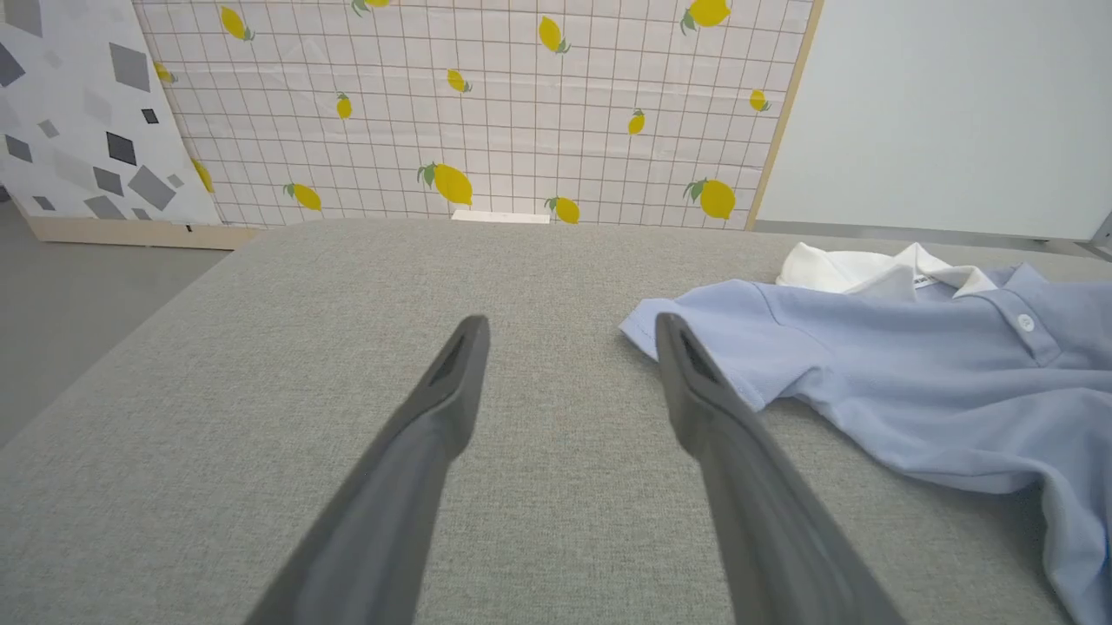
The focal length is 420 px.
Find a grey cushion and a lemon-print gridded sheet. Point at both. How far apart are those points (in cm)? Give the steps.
Grey cushion: pixel (175, 470), depth ≈ 21.0 cm
Lemon-print gridded sheet: pixel (580, 111), depth ≈ 84.2 cm
Difference across the image ≈ 52.2 cm
Depth difference = 84.2 - 21.0 = 63.2 cm
Straight-line distance = √(difference across the image² + depth difference²) = √(52.2² + 63.2²) = 82.0 cm
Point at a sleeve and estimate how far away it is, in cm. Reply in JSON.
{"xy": [774, 361], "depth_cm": 24.6}
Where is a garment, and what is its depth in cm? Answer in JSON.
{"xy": [959, 380], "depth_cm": 25.1}
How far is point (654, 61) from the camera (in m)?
0.788
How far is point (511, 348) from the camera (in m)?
0.283
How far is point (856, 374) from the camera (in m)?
0.246
